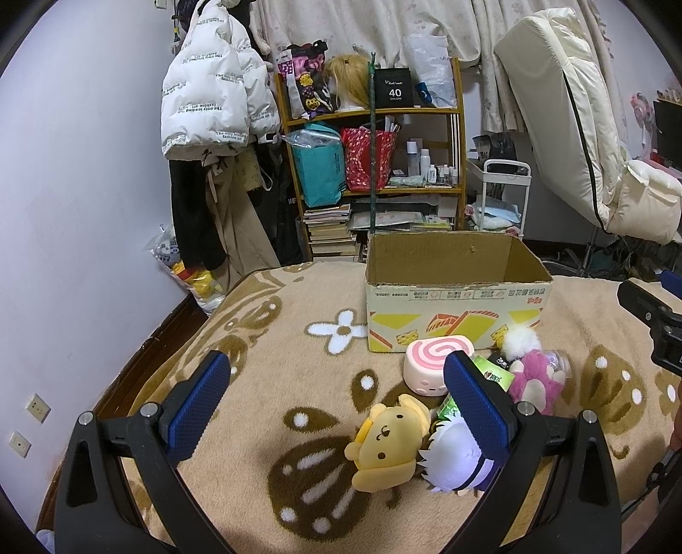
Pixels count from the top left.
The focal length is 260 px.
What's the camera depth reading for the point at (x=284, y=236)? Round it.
1.22 metres
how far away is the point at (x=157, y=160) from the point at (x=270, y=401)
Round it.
1.16 metres
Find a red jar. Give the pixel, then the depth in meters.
Not in this picture
